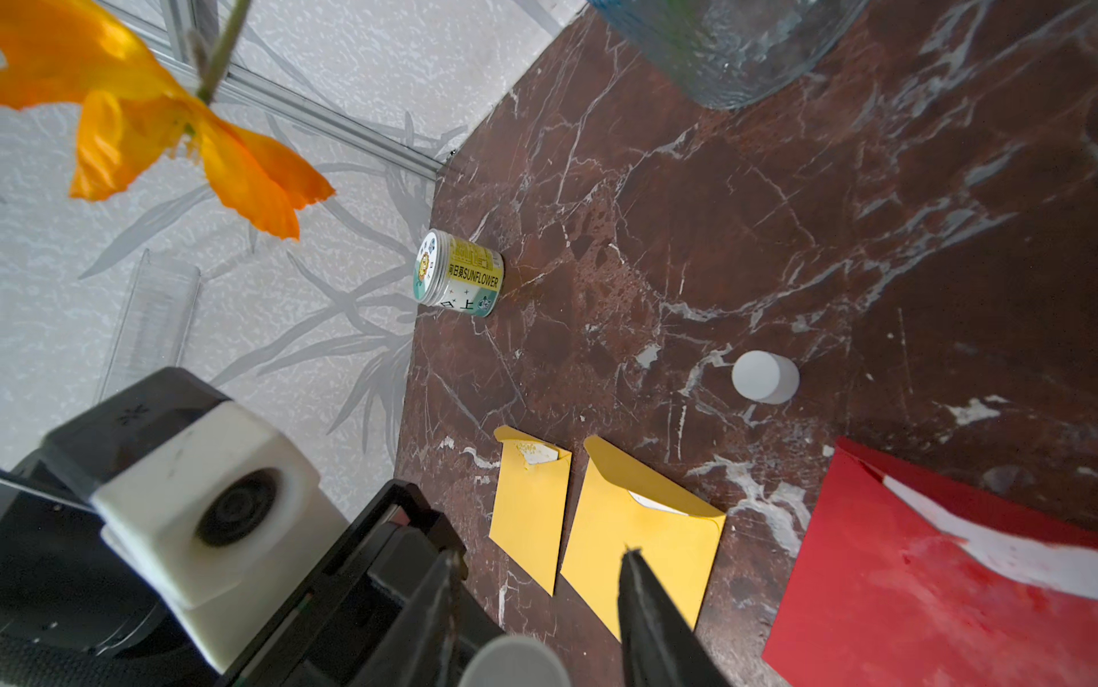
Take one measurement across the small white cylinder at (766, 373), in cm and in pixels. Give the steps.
Physical size ≈ 2.3 cm
Edge pixels: (759, 402), (771, 354)
Apparent size = √((771 - 759)² + (402 - 354)²) = 49 px
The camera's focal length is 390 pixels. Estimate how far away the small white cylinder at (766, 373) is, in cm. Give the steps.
Distance from the camera = focal length × physical size / apparent size = 390 × 2.3 / 49 = 18.3 cm
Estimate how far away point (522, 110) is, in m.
0.50
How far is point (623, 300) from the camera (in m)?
0.31
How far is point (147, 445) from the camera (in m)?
0.08
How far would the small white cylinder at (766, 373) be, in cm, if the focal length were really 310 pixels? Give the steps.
Distance from the camera = focal length × physical size / apparent size = 310 × 2.3 / 49 = 14.6 cm
